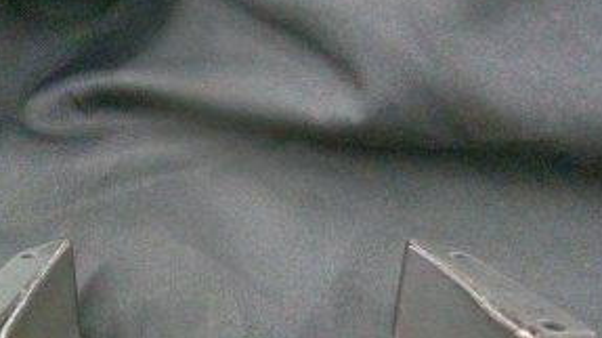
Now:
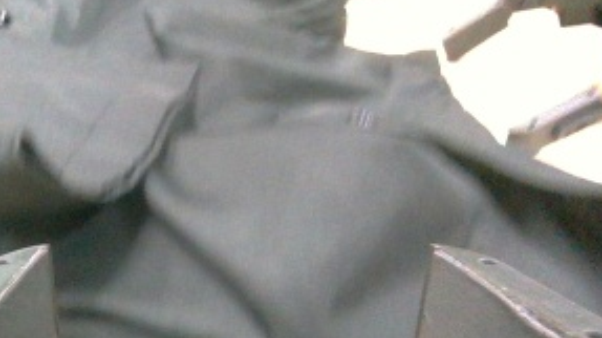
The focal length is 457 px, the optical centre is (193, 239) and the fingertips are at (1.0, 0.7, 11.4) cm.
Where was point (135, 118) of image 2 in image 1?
out of view
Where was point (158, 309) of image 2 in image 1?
[201, 79]
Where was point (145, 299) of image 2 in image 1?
[184, 70]
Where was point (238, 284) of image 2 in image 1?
[312, 34]
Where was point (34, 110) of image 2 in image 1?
out of view
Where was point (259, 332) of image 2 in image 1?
[343, 89]
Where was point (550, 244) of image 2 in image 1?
out of view
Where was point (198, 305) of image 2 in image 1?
[254, 69]
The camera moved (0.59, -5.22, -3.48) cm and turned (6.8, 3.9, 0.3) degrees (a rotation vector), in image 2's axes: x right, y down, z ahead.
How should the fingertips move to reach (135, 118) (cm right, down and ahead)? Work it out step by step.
Same point in image 1: out of view, so can't triangulate
Depth ~ 19.5 cm
Right of the camera = (x - centre x) * depth / focal length = (135 - 193) * 19.5 / 457 = -2.5 cm
Down from the camera = (y - centre y) * depth / focal length = (118 - 239) * 19.5 / 457 = -5.2 cm
From the fingertips = (right, down, depth) - fingertips = (-2.5, -5.2, 19.5) - (1.0, 0.7, 11.4) = (-3.5, -5.9, 8.1) cm
Between the fingers? no
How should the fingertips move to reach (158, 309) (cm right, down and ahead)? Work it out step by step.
Same point in image 1: (201, 79)
Lens distortion: small
Corrected for the turn = (201, 79) rotated by (-6.8, -3.9, -0.3) degrees = (169, 138)
Disparity in y = 138 - 309 = -171 px
Pixels from centre = 138 - 239 = -101 px
Depth = (focal length * move down - pixels from centre * move ahead) / disparity = (457 * (-5.22) - (-101) * (-3.48)) / (-171) = (-2385.54 - 351.48) / (-171) = -2737.02 / (-171) = 16.0 cm
Right of the camera = (x - centre x) * depth / focal length = (158 - 193) * 16.0 / 457 = -1.2 cm
Down from the camera = (y - centre y) * depth / focal length = (309 - 239) * 16.0 / 457 = 2.5 cm
From the fingertips = (right, down, depth) - fingertips = (-1.2, 2.5, 16.0) - (1.0, 0.7, 11.4) = (-2.2, 1.8, 4.6) cm
Between the fingers? no
